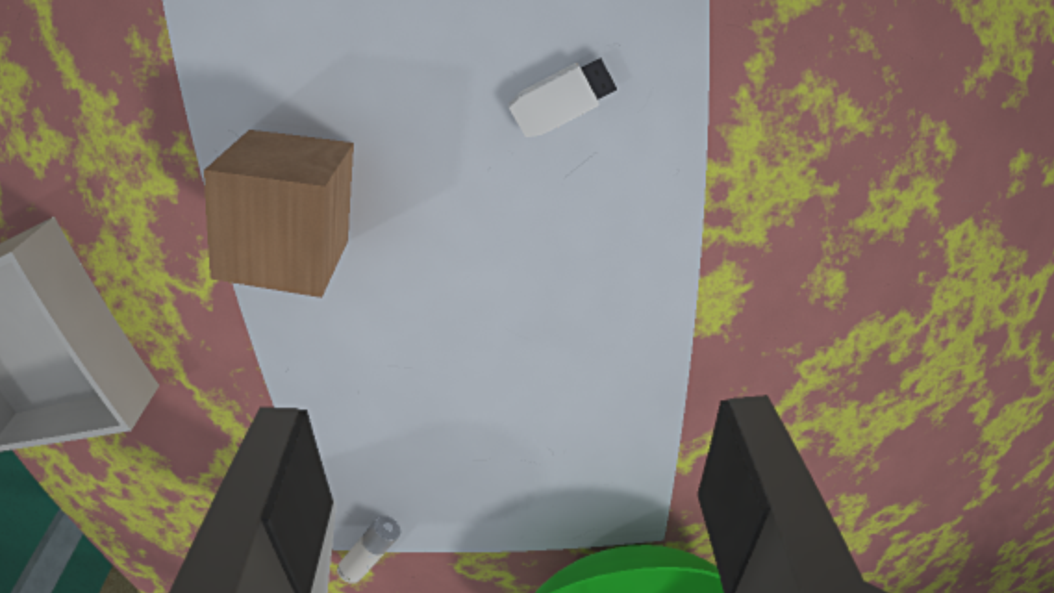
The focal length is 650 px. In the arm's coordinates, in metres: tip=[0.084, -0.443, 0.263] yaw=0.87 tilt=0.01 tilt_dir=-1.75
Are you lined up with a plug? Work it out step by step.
Plug: pixel (562, 97)
Going straight down, the gripper lands at: (511, 130)
Gap right in the image ≈ 0.020 m
Gap up in the image ≈ 0.015 m
Image right, in the arm's axes = (cos(yaw), sin(yaw)) = (cos(0.87), sin(0.87)) = (0.645, 0.764)
Image up, in the arm's axes = (-sin(yaw), cos(yaw)) = (-0.764, 0.645)
Move = gap right · image right + gap up · image up = 0.020 · (0.645, 0.764) + 0.015 · (-0.764, 0.645) = (0.001, 0.025) m
Goal = tip + move = (0.084, -0.443) + (0.001, 0.025) = (0.085, -0.418) m
Length of the move = √(0.001² + 0.025²) = 0.025 m
Lined up (within 0.02 m)? 0.025 ≥ 0.02, so no
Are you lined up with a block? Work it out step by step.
Block: pixel (278, 212)
Going straight down, the gripper lands at: (511, 130)
Gap right in the image ≈ -0.085 m
Gap up in the image ≈ -0.012 m
Image right, in the arm's axes = (cos(yaw), sin(yaw)) = (cos(0.87), sin(0.87)) = (0.645, 0.764)
Image up, in the arm's axes = (-sin(yaw), cos(yaw)) = (-0.764, 0.645)
Move = gap right · image right + gap up · image up = -0.085 · (0.645, 0.764) + (-0.012) · (-0.764, 0.645) = (-0.046, -0.073) m
Goal = tip + move = (0.084, -0.443) + (-0.046, -0.073) = (0.038, -0.516) m
Length of the move = √((-0.046)² + (-0.073)²) = 0.086 m
Lined up (within 0.02 m)? 0.086 ≥ 0.02, so no
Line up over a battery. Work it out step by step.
Battery: pixel (369, 549)
Going straight down, the gripper lands at: (511, 130)
Gap right in the image ≈ -0.093 m
Gap up in the image ≈ -0.256 m
Image right, in the arm's axes = (cos(yaw), sin(yaw)) = (cos(0.87), sin(0.87)) = (0.645, 0.764)
Image up, in the arm's axes = (-sin(yaw), cos(yaw)) = (-0.764, 0.645)
Move = gap right · image right + gap up · image up = -0.093 · (0.645, 0.764) + (-0.256) · (-0.764, 0.645) = (0.136, -0.236) m
Goal = tip + move = (0.084, -0.443) + (0.136, -0.236) = (0.220, -0.679) m
Length of the move = √(0.136² + (-0.236)²) = 0.272 m
Already lined up (within 0.02 m)? 0.272 ≥ 0.02, so no
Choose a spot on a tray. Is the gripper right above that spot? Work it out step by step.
Tray: pixel (19, 349)
Going straight down, the gripper lands at: (511, 130)
Gap right in the image ≈ -0.307 m
Gap up in the image ≈ -0.119 m
Image right, in the arm's axes = (cos(yaw), sin(yaw)) = (cos(0.87), sin(0.87)) = (0.645, 0.764)
Image up, in the arm's axes = (-sin(yaw), cos(yaw)) = (-0.764, 0.645)
Move = gap right · image right + gap up · image up = -0.307 · (0.645, 0.764) + (-0.119) · (-0.764, 0.645) = (-0.107, -0.311) m
Goal = tip + move = (0.084, -0.443) + (-0.107, -0.311) = (-0.023, -0.754) m
Length of the move = √((-0.107)² + (-0.311)²) = 0.329 m
Lined up (within 0.02 m)? 0.329 ≥ 0.02, so no
